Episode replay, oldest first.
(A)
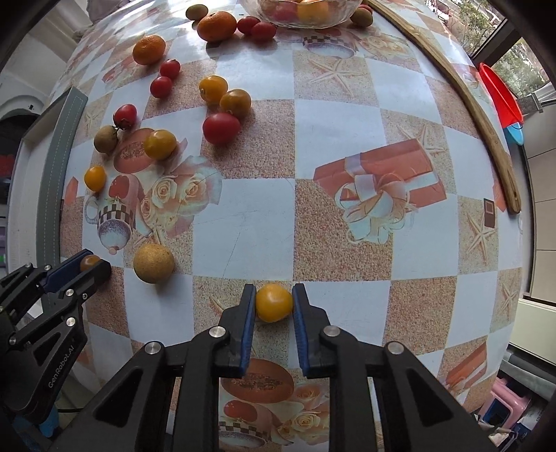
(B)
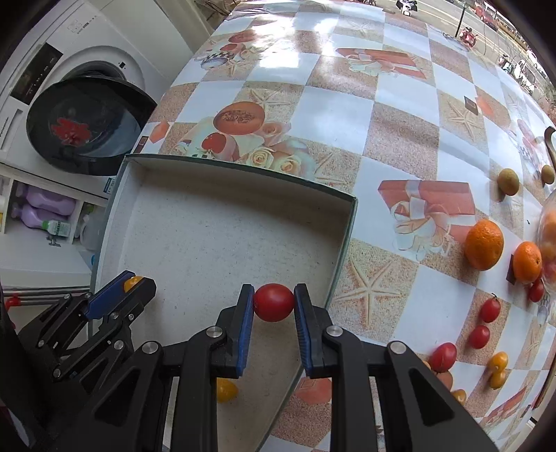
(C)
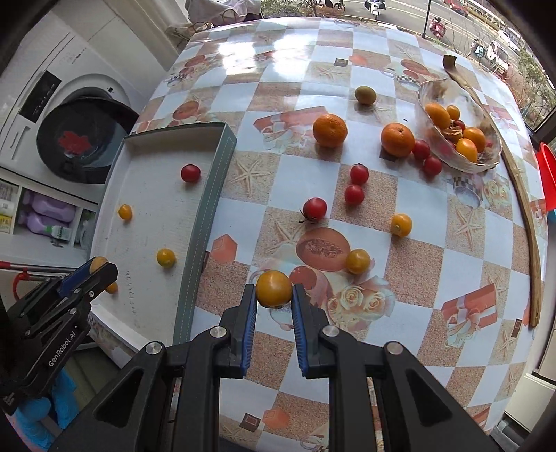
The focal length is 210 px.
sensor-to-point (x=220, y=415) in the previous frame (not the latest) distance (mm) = 145
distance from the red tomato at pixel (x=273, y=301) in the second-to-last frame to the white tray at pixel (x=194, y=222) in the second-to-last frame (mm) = 103
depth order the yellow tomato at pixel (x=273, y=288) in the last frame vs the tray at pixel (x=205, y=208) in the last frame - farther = tray
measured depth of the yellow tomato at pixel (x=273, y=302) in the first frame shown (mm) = 110
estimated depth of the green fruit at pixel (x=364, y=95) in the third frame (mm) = 203
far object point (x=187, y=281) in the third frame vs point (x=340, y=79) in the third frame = point (x=340, y=79) in the third frame
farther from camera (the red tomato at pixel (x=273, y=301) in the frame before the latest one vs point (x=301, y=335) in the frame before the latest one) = red tomato at pixel (x=273, y=301) in the frame before the latest one
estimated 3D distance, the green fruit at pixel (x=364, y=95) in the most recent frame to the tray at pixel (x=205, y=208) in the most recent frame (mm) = 236
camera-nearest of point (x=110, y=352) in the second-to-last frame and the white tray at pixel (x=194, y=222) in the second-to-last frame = point (x=110, y=352) in the second-to-last frame
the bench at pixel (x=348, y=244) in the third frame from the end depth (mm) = 130
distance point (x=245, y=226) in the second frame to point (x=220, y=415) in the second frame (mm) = 178
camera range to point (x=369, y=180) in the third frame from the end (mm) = 129
